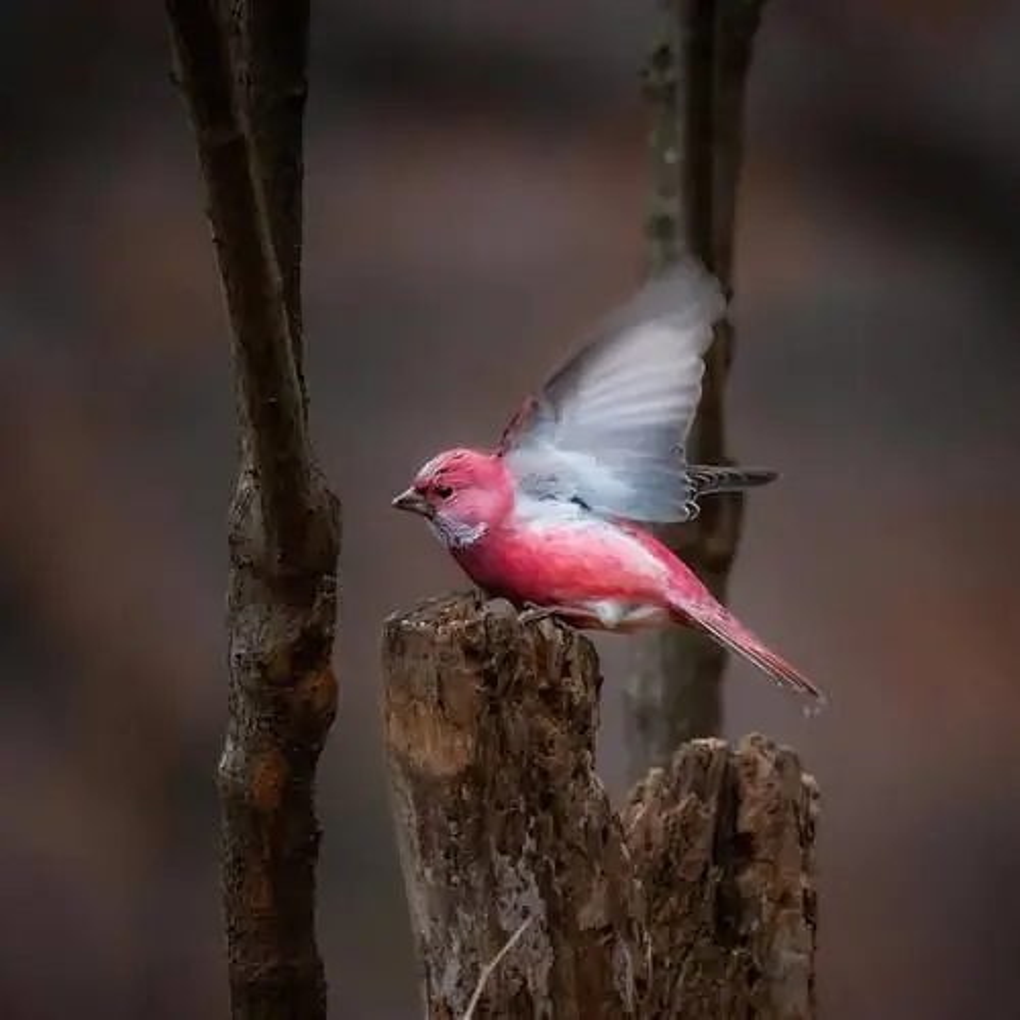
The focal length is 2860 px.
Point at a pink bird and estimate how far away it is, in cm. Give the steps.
Pixel: (602, 484)
Endpoints: (557, 615), (684, 260)
Size in pixels = √((684 - 557)² + (615 - 260)²) = 377 px
Real size ≈ 12.0 cm
Depth = focal length × real size / size in pixels = 2860 × 12.0 / 377 = 91.0 cm
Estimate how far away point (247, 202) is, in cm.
79.5
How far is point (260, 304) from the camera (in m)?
0.82
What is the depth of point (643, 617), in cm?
89.9
